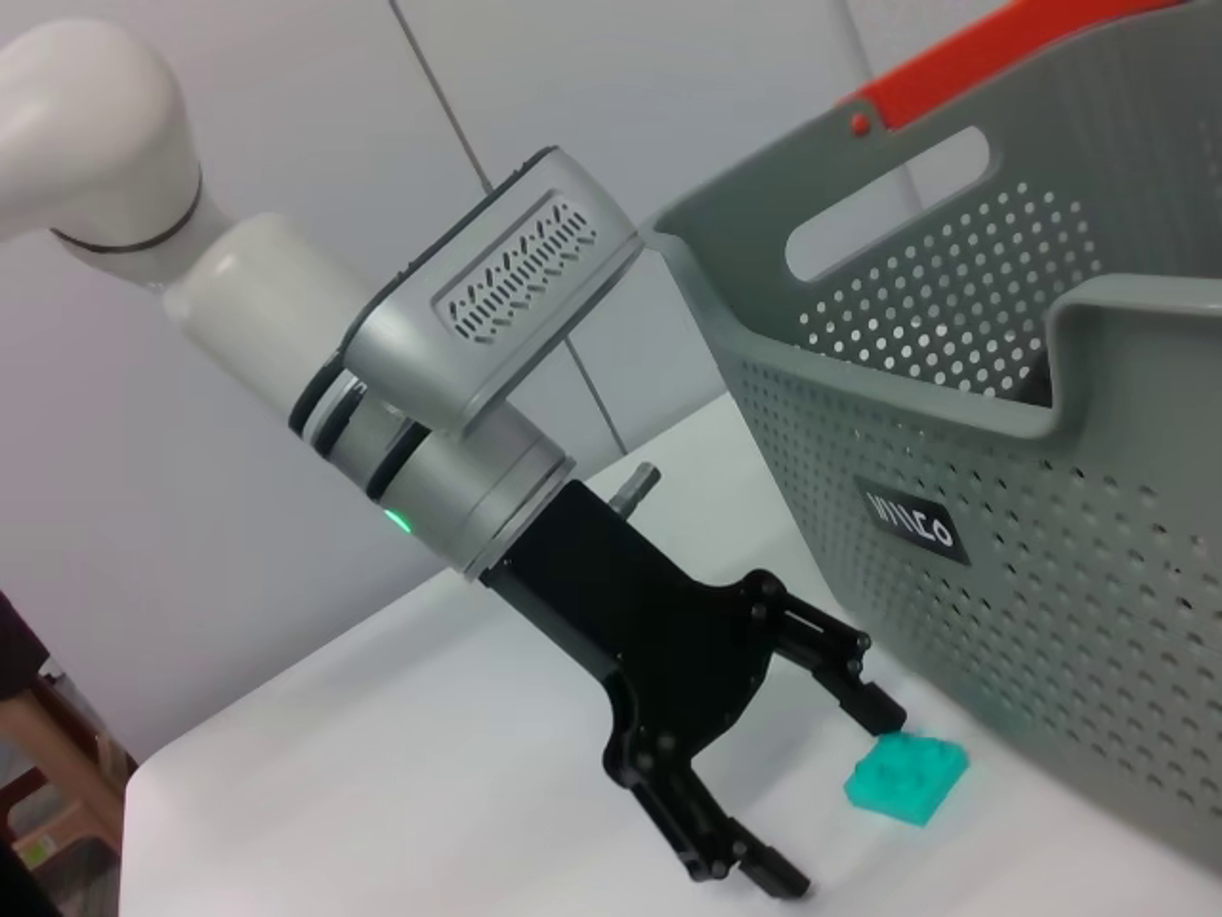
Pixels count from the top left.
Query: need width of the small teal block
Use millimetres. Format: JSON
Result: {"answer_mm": 31}
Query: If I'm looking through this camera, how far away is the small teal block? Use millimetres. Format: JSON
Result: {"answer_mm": 400}
